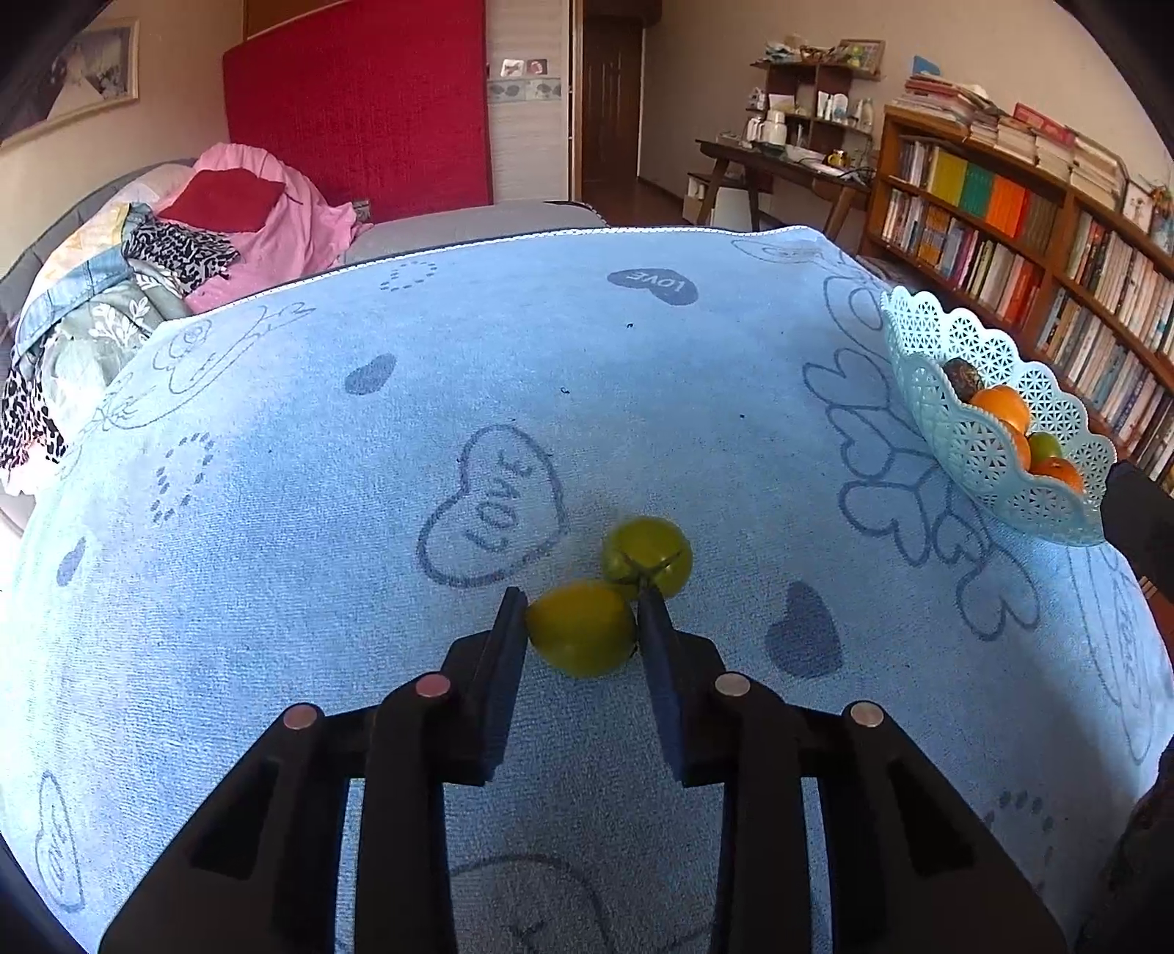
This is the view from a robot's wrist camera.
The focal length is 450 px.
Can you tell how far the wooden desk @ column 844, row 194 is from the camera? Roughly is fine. ~120 centimeters
